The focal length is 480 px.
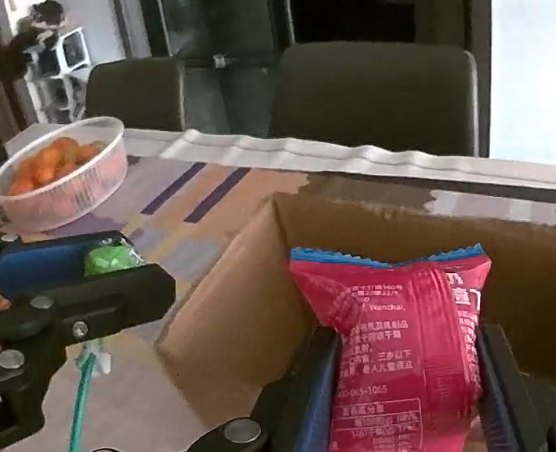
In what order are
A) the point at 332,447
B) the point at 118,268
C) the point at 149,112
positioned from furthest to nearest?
the point at 149,112
the point at 118,268
the point at 332,447

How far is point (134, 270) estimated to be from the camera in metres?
0.148

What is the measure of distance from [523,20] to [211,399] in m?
1.242

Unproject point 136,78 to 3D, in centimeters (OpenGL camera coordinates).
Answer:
(-31.4, 30.4, -97.2)

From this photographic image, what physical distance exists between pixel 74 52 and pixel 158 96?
1.448 m

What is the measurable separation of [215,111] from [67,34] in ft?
2.733

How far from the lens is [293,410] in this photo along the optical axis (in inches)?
3.17

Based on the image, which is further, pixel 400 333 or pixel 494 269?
pixel 494 269

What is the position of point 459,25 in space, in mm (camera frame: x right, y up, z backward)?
(534, 625, -1326)

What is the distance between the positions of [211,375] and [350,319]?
5.41 inches

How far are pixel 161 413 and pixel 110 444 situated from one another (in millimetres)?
56

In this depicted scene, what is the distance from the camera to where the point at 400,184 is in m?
0.589

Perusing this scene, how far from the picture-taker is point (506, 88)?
3.983ft

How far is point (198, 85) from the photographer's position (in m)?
2.044

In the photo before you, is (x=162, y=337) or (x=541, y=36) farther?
(x=541, y=36)

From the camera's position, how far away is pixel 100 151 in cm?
68.6

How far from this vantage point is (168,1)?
1882 mm

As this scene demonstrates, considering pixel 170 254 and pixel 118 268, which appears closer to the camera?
pixel 118 268

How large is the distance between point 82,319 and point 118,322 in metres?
0.015

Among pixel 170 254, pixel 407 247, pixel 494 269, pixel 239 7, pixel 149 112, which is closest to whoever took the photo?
pixel 494 269

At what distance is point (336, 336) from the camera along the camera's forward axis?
105 millimetres

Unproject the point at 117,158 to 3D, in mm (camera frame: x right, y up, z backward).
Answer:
(-261, 103, -740)

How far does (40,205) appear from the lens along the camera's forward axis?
2.164 ft
